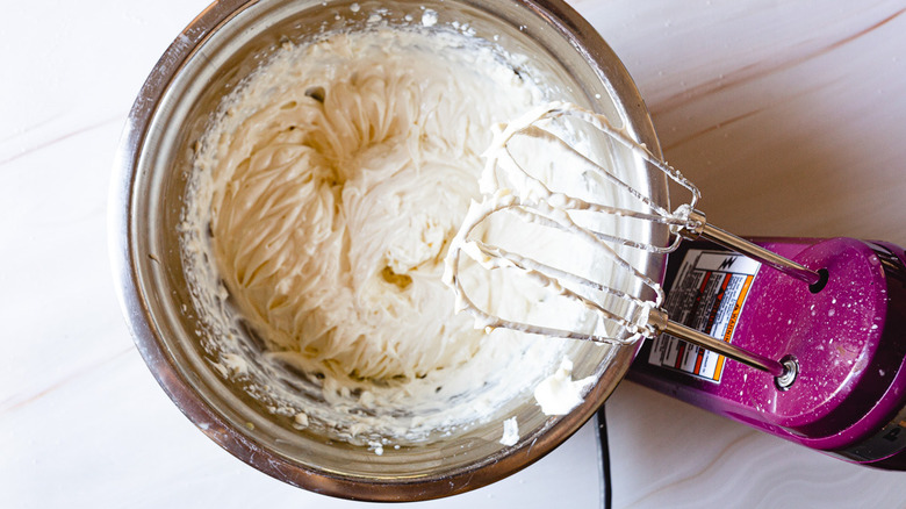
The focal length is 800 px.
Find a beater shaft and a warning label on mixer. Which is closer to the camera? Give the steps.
Beater shaft: pixel (747, 249), depth ≈ 32.8 cm
Warning label on mixer: pixel (704, 309), depth ≈ 38.2 cm
Compare the depths: 32.8 < 38.2
Closer to the camera: beater shaft
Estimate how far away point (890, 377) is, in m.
0.313
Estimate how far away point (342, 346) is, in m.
0.449
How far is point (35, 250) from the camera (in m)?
0.450
